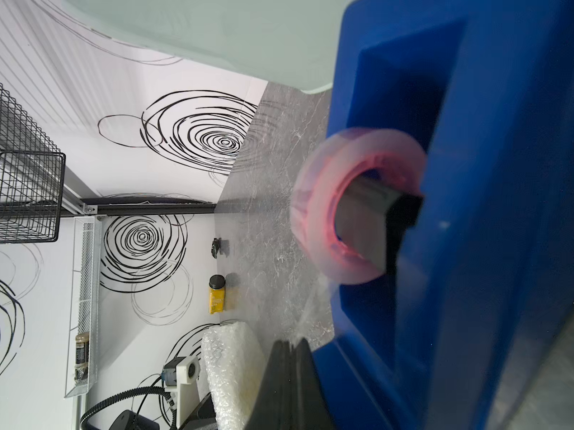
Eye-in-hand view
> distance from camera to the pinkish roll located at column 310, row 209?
0.067 m
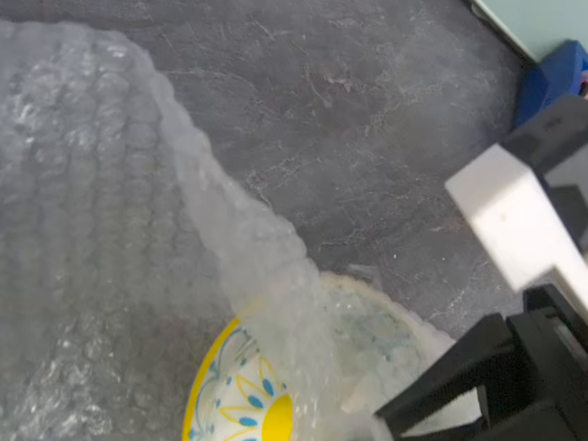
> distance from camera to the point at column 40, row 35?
0.238 m
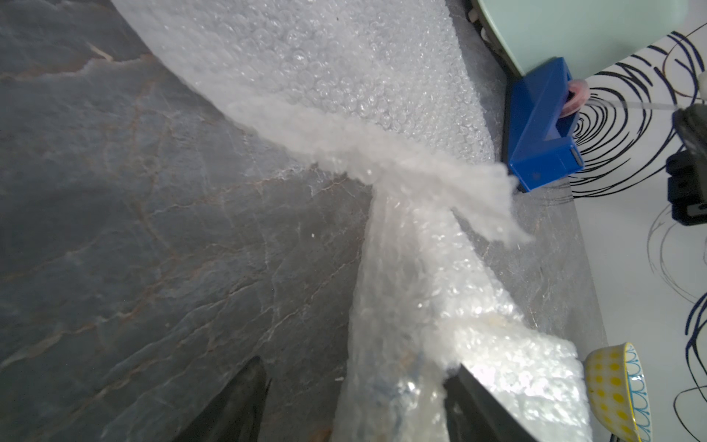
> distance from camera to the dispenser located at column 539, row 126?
0.280 m
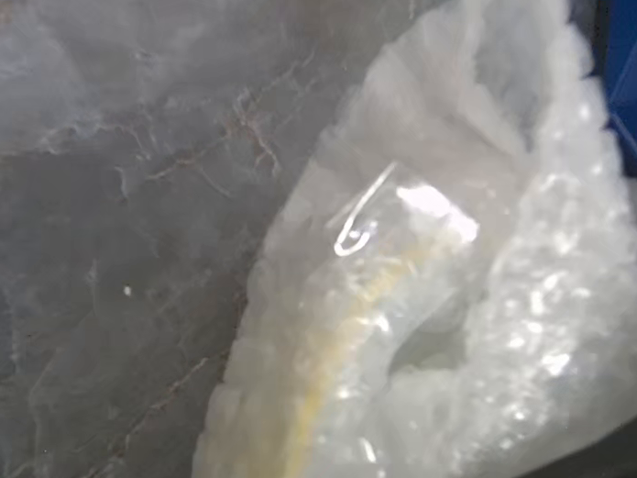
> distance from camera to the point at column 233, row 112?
0.158 m
